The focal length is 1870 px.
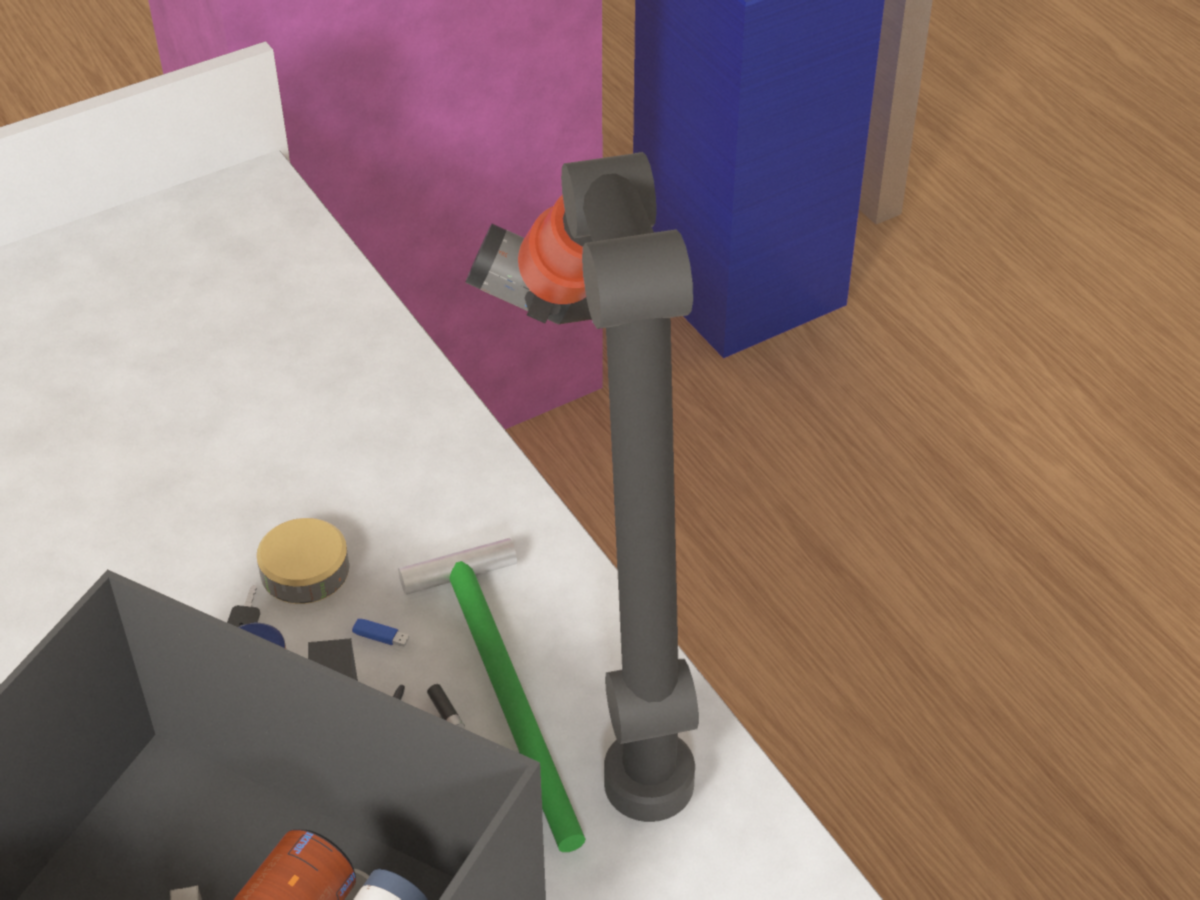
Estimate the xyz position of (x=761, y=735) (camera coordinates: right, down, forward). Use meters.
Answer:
(0.240, 0.424, 2.778)

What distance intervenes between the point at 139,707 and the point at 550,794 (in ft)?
1.196

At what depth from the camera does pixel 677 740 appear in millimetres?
1574

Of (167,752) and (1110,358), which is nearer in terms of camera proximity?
(167,752)

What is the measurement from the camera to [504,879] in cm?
139.8

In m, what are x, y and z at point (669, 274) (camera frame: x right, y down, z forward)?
(0.047, -0.119, 1.272)

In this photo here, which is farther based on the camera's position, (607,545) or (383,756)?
(607,545)

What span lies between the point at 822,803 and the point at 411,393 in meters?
1.063

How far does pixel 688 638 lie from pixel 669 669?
55.93 inches

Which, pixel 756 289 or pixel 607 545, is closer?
pixel 607 545

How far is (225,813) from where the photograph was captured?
1.602 m

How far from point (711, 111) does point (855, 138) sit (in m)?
0.277

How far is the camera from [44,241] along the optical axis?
2136mm

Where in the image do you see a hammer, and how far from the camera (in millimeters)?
(500, 669), 1680 millimeters

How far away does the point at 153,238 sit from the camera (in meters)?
2.139

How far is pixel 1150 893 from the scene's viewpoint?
2.593 m

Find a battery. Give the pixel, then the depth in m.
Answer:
(444, 705), 1.667 m

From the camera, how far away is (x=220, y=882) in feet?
5.104

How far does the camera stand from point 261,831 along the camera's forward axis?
159.0 centimetres
